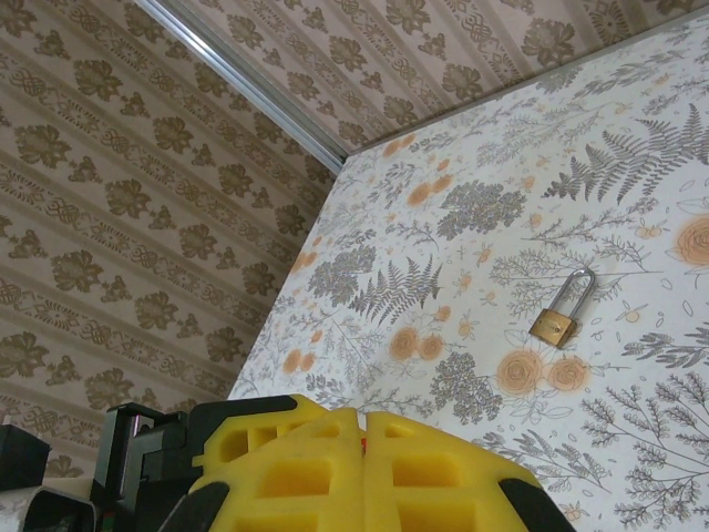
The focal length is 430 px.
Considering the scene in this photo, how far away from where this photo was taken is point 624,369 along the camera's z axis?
0.310 meters

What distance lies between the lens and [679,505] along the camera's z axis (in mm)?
251

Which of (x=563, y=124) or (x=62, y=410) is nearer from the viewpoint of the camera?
(x=563, y=124)

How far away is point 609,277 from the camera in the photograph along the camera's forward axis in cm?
35.5

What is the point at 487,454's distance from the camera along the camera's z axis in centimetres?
7.1

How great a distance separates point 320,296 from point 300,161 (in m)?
0.371

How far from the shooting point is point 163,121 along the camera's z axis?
75.7cm

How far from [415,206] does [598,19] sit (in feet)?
1.027

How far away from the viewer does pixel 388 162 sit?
2.474ft

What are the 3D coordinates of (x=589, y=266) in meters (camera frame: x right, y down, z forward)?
(0.202, 0.001, 0.373)

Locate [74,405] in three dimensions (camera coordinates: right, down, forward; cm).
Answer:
(-43.6, 21.5, 65.9)

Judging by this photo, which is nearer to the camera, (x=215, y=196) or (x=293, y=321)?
(x=293, y=321)

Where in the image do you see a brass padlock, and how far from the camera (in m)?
[552,325], 0.357 m

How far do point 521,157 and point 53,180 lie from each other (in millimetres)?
675

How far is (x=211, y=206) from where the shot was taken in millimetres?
803

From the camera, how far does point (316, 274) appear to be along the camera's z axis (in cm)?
72.6

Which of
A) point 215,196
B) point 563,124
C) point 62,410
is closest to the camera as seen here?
point 563,124

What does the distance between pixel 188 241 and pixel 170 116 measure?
22.2cm
